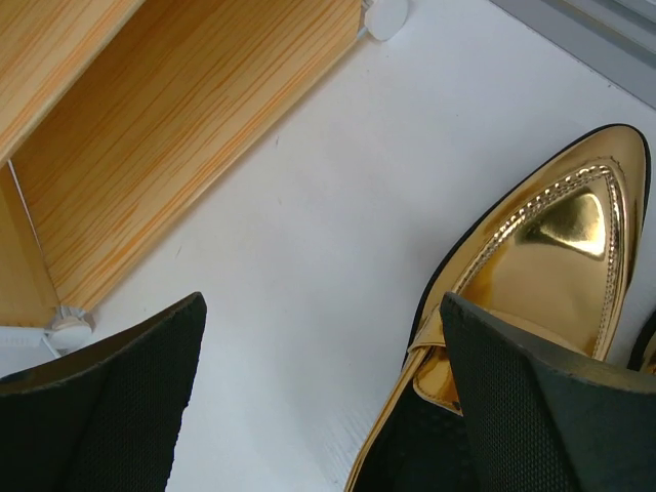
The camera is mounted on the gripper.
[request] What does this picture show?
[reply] A close view from a gripper shows a shiny gold shoe with a pointed toe on a white surface, near a light wooden box-like piece of furniture.
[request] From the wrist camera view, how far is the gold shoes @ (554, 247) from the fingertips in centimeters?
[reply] 13.6 centimeters
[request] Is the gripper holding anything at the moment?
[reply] No, its jaws are open and empty.
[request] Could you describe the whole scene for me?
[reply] Two dark, textured gripper fingers reach in from the bottom over a plain white surface. On the right is a metallic gold pointed-toe shoe with a dark interior, and part of another gold item shows at the right edge. A light wooden open box or shelf with round white pieces at its corners fills the upper left, and a grey ridged strip crosses the top right corner.
